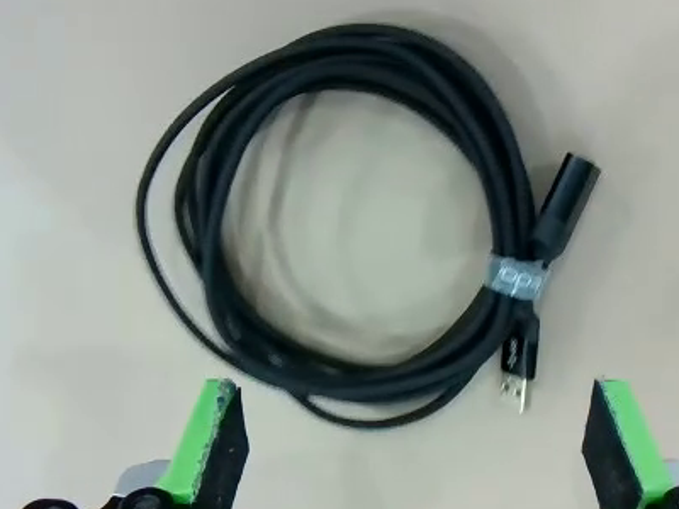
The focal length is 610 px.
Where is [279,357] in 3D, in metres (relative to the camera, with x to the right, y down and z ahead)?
(-0.023, 0.039, 0.231)

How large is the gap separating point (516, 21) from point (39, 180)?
0.706 feet

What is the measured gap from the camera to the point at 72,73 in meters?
0.25

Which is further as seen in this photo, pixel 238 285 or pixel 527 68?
pixel 238 285

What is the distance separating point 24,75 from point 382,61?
175 mm

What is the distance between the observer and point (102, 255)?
0.26 m

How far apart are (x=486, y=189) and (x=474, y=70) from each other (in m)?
0.04

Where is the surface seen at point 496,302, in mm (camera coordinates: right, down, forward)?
(51, 16, 194)

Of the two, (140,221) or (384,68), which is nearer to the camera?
(384,68)

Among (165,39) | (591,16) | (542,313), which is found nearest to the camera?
(591,16)

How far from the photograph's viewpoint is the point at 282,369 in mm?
228

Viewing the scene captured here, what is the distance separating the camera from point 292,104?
0.22m

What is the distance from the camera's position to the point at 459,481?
0.750 ft

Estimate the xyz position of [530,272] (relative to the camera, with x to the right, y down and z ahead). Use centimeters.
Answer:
(6.0, 0.6, 18.7)

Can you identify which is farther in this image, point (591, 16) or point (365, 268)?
point (365, 268)

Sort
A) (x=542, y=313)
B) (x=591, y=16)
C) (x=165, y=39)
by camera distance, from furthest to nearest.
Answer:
(x=165, y=39), (x=542, y=313), (x=591, y=16)

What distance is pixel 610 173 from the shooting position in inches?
7.52

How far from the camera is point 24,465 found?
30.6 cm

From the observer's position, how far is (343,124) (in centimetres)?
21.5

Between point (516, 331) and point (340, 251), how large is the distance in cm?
7.0

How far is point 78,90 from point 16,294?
108 mm

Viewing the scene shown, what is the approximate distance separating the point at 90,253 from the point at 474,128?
174mm

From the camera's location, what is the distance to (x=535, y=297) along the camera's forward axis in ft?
0.63
